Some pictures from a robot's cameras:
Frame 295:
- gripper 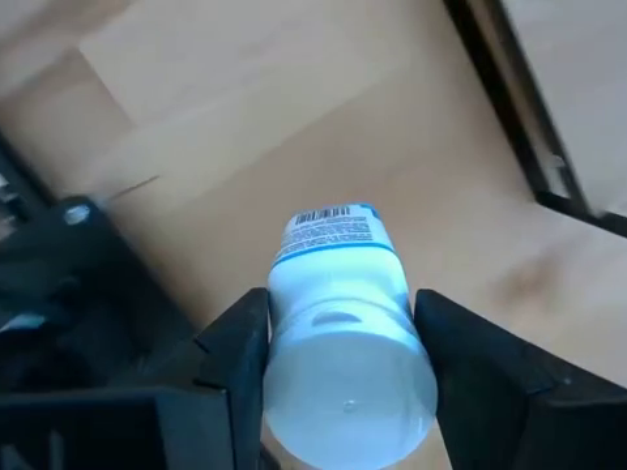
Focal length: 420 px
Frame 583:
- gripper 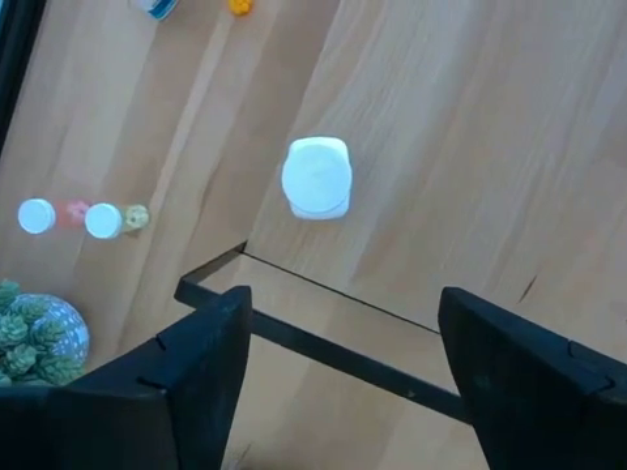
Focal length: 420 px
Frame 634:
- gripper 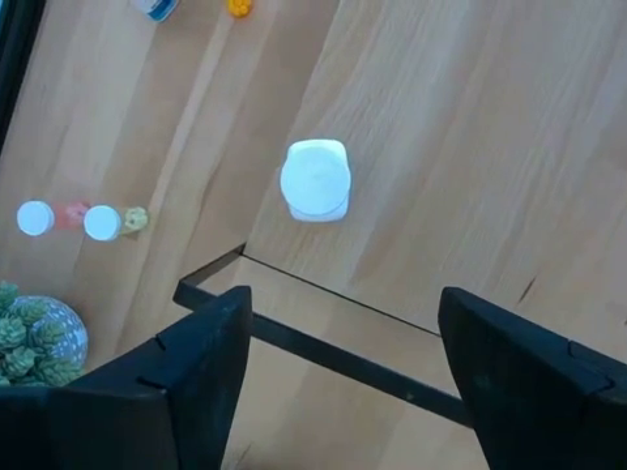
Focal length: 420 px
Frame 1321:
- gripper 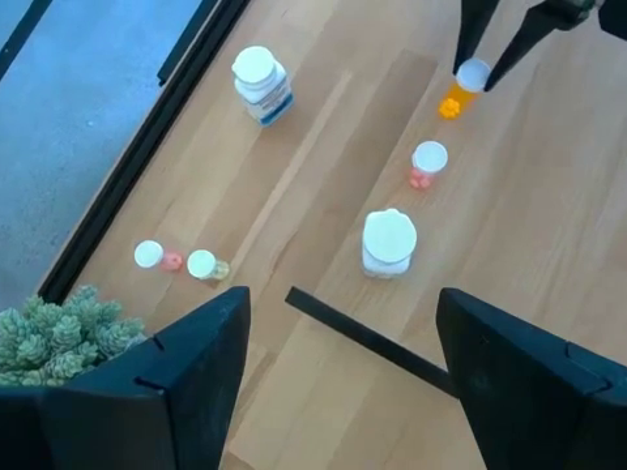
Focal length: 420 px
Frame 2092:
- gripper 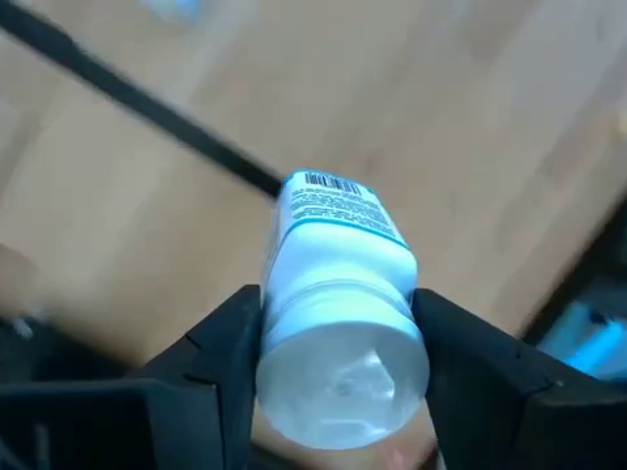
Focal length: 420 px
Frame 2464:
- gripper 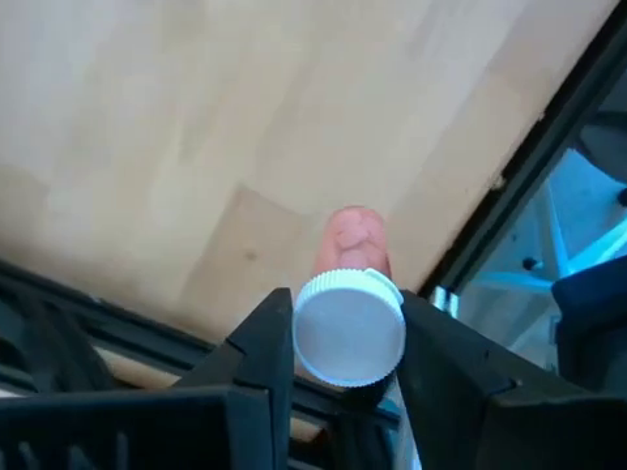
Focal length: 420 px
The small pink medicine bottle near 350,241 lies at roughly 137 mm from the camera.
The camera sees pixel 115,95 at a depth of 227 mm.
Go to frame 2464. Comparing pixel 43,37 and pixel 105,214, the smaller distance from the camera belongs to pixel 43,37.
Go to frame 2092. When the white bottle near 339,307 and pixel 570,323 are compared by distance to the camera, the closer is the white bottle near 339,307.
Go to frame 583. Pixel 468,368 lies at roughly 89 mm from the camera.
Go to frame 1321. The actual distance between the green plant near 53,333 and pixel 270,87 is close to 296 mm.
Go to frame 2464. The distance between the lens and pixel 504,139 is 263 mm.
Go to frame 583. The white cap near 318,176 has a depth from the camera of 239 mm.
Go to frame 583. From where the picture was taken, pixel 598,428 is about 54 mm away.
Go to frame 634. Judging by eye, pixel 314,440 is 394 mm from the camera.
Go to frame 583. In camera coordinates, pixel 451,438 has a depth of 385 mm.
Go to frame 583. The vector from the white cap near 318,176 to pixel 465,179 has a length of 135 mm.
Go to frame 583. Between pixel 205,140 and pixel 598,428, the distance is 359 mm.
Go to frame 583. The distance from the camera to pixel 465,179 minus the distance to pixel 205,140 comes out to -54 mm.
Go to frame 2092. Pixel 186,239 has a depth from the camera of 369 mm.
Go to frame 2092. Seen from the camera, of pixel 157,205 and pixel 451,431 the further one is pixel 157,205.
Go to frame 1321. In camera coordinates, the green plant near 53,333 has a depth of 329 mm.
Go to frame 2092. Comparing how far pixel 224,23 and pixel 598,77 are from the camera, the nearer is pixel 224,23.
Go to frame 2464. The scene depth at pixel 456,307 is 295 mm.
